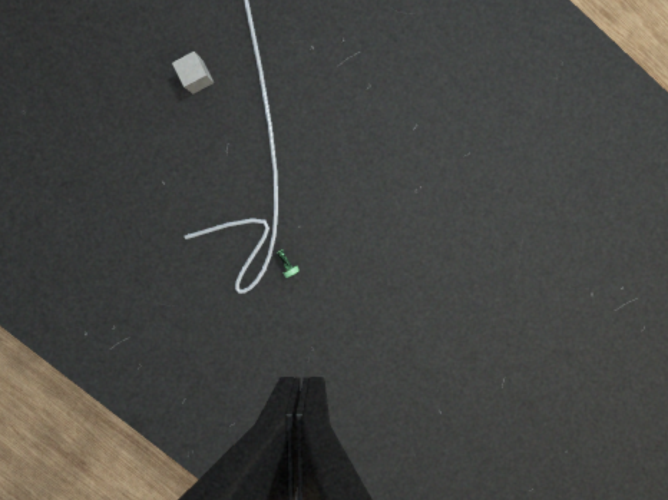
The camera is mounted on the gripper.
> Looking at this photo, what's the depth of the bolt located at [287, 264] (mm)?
approx. 395 mm
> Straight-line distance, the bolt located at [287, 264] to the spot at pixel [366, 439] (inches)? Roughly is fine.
approx. 8 in
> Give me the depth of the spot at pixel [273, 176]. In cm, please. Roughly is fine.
approx. 40 cm
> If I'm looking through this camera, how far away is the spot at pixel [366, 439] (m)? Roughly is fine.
approx. 0.42 m
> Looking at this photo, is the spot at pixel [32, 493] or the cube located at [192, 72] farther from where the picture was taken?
the spot at pixel [32, 493]
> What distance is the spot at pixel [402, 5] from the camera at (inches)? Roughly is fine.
approx. 15 in
